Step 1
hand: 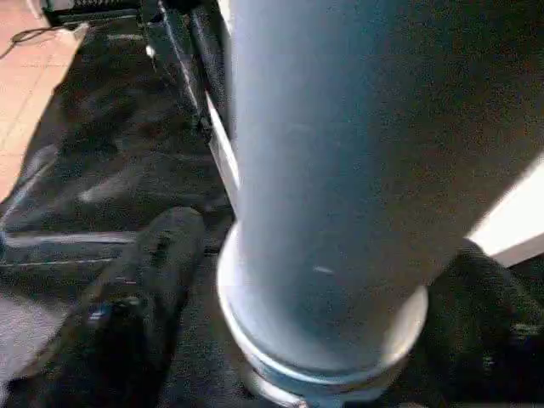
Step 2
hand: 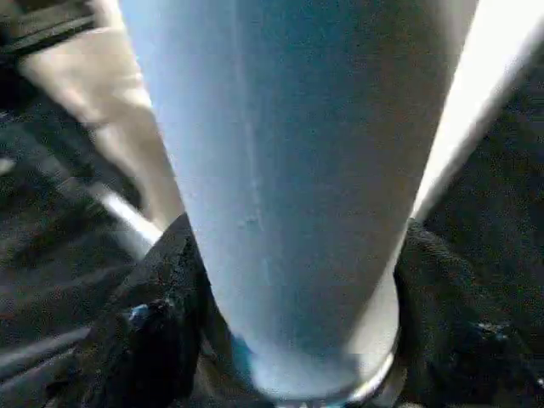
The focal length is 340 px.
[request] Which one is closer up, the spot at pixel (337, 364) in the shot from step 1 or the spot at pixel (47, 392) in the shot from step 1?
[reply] Looks like the spot at pixel (47, 392) in the shot from step 1.
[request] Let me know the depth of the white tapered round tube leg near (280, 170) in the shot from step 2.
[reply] The depth is 0.045 metres.
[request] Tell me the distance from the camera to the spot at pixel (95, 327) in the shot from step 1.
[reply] It's 0.058 metres away.
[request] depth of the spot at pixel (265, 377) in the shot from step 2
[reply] Looks like 0.078 metres.
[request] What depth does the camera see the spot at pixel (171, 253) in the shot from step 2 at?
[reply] I'd estimate 0.078 metres.
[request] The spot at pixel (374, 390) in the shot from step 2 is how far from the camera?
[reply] The camera is 0.079 metres from the spot at pixel (374, 390) in the shot from step 2.
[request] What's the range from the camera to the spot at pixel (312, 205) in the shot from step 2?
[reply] I'd say 0.048 metres.
